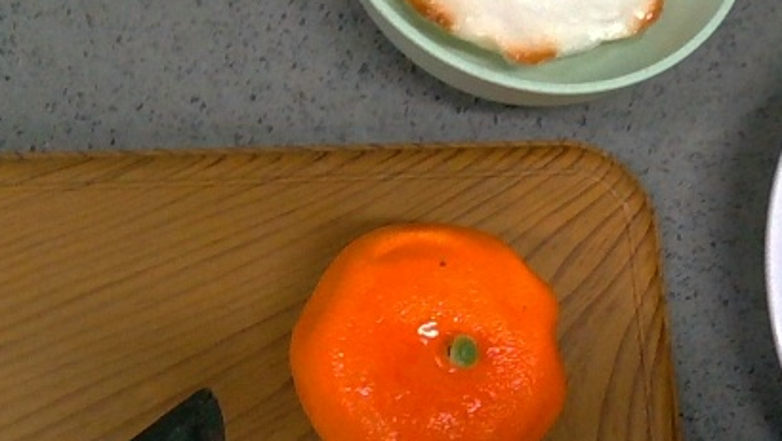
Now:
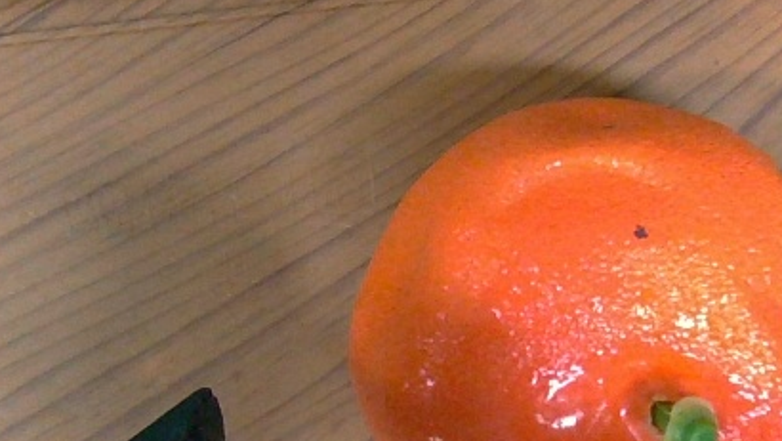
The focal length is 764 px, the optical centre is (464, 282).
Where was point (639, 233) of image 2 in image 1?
[442, 264]
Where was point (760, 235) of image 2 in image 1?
[500, 271]
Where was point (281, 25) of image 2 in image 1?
[259, 190]
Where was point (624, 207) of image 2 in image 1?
[435, 254]
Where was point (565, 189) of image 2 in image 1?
[408, 247]
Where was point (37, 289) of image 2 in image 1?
[80, 335]
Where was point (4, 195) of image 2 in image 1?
[72, 275]
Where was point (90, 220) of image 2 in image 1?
[124, 294]
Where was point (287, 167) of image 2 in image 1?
[253, 269]
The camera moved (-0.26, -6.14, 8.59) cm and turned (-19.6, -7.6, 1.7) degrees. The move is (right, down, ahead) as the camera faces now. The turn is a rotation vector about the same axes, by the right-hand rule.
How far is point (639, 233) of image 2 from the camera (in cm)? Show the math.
Match in image 1: (442, 264)
Lens distortion: small
With the camera's turn undone = (442, 264) rotated by (19.6, 7.6, -1.7) degrees = (542, -13)
Parallax in y = -13 − 233 = -246 px
Pixels from centre = -13 − 282 = -295 px
Depth = (focal length × move down − pixels from centre × move ahead) / parallax = (764 × (-6.14) − (-295) × 8.59) / (-246) = (-4690.96 − (-2534.05)) / (-246) = -2156.91 / (-246) = 8.8 cm
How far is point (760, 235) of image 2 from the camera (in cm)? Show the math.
Match in image 1: (500, 271)
Lens distortion: small
With the camera's turn undone = (500, 271) rotated by (19.6, 7.6, -1.7) degrees = (605, -8)
Parallax in y = -8 − 235 = -243 px
Pixels from centre = -8 − 282 = -290 px
Depth = (focal length × move down − pixels from centre × move ahead) / parallax = (764 × (-6.14) − (-290) × 8.59) / (-243) = (-4690.96 − (-2491.1)) / (-243) = -2199.86 / (-243) = 9.1 cm
